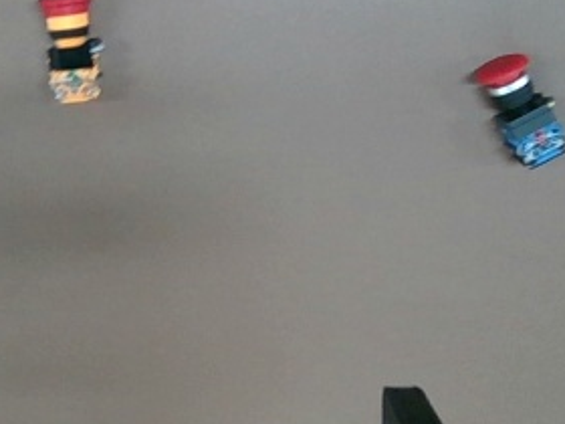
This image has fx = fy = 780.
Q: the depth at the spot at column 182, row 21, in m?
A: 0.556 m
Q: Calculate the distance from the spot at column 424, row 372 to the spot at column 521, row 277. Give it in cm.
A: 10.6 cm
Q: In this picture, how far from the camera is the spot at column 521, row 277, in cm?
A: 62.9 cm
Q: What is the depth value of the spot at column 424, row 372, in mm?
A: 645 mm
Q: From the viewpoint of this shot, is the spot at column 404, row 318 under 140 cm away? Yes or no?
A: Yes
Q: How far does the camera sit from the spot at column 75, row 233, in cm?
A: 59.4 cm
